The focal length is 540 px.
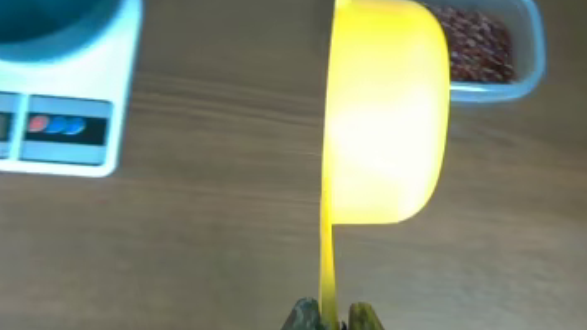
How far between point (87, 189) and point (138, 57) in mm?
128

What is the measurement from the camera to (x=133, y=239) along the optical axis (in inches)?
17.84

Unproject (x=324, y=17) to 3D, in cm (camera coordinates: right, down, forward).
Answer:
(3.1, -14.6, 52.6)

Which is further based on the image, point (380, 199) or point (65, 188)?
point (65, 188)

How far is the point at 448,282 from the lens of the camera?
1.510 feet

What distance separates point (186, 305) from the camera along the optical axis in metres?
0.442

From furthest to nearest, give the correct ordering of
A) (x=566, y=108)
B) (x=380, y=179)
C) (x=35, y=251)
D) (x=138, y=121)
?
(x=566, y=108) → (x=138, y=121) → (x=35, y=251) → (x=380, y=179)

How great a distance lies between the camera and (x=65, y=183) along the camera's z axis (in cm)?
46.2

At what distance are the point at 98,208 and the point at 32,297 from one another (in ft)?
0.265

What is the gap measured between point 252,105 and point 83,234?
17.6 cm

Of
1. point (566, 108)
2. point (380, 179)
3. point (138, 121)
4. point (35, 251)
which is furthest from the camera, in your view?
point (566, 108)

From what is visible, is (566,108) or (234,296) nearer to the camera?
(234,296)

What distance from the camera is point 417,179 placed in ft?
0.389

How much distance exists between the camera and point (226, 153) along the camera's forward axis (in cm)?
47.9

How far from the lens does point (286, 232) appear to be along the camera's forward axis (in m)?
0.462

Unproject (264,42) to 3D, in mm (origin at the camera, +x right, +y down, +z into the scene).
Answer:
(-27, -117, 512)

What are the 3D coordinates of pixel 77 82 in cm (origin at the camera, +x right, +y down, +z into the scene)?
(-18.0, -7.0, 46.4)

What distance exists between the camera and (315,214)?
46.9 centimetres

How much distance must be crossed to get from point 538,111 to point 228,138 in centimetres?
30.3

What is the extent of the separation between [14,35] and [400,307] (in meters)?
0.388

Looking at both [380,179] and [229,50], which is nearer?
[380,179]

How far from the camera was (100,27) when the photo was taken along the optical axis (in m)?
0.430

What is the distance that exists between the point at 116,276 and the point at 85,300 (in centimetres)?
2.8
